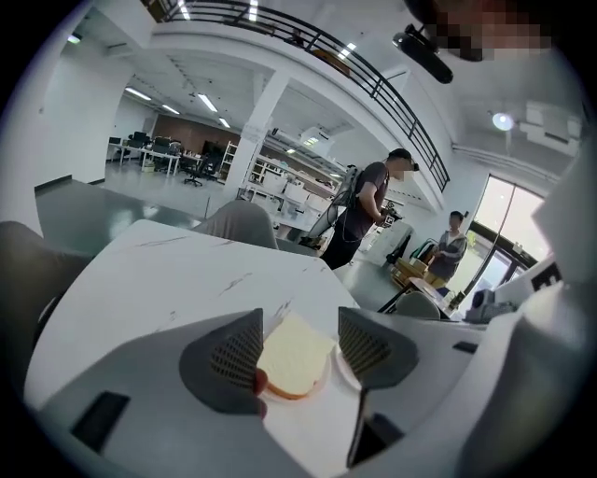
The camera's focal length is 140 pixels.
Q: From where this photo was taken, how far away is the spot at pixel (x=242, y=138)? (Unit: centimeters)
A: About 149.9 cm from the camera.
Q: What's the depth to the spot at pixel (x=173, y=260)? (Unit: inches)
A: Looks like 10.1 in.
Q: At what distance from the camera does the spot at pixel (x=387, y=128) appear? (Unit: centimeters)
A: 178.7 cm or so.
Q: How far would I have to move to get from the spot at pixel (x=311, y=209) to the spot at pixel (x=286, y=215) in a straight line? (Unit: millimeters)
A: Roughly 449 mm in a straight line.
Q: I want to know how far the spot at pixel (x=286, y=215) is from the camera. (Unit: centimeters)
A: About 248.4 cm.
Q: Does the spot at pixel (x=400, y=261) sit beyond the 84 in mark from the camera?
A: Yes
